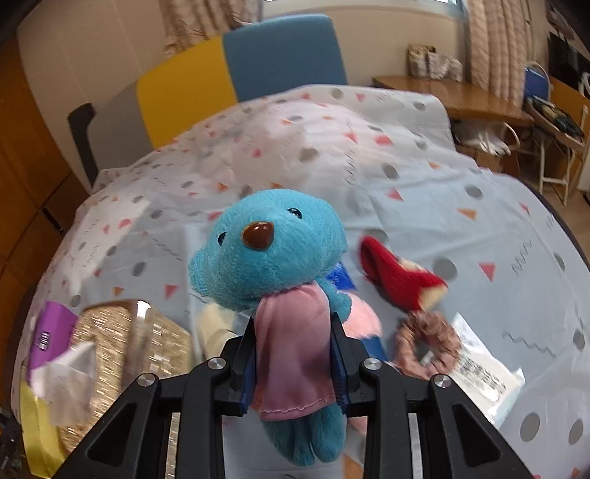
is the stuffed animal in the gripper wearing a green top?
No, its top is pink.
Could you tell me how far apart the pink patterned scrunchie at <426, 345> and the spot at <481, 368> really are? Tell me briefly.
Around 5.7 cm, point to point.
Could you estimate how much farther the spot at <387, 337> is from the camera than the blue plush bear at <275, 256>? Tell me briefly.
I'd say 11.2 cm.
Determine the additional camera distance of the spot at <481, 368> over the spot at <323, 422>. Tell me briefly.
Roughly 3.6 cm.
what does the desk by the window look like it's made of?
It looks like it's made of wood.
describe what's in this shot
A black gripper holds a blue plush toy in a pink top over a bed with a patterned sheet, with a shiny gold box, a scrunchie, a red fuzzy item and other small things lying around, and wooden furniture in the background.
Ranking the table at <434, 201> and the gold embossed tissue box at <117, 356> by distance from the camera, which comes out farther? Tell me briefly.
The table, I'd say.
